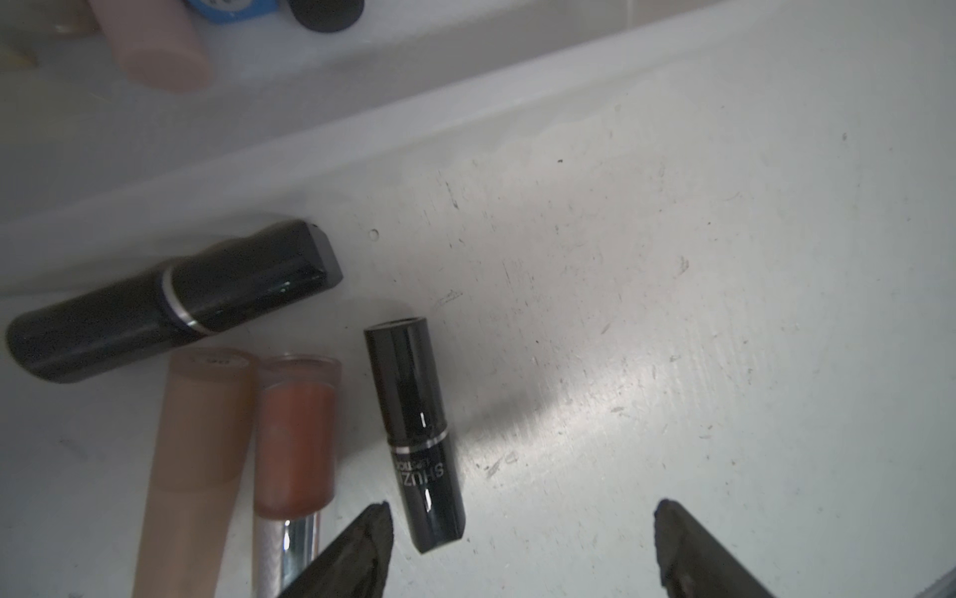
How far is the black lipstick at (396, 341) from my fingertips? 58 mm.
